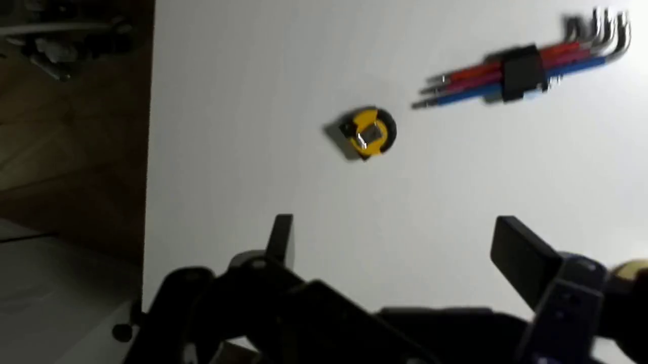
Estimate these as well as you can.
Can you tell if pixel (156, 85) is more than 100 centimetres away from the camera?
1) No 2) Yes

1

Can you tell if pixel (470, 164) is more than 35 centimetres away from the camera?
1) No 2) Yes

2

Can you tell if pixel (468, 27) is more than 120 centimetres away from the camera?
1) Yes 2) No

2

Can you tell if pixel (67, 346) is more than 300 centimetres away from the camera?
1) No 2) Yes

1

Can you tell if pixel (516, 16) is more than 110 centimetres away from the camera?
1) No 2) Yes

1

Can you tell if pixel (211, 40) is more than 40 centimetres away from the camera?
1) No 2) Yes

2

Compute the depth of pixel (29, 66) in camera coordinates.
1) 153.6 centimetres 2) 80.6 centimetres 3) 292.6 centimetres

1

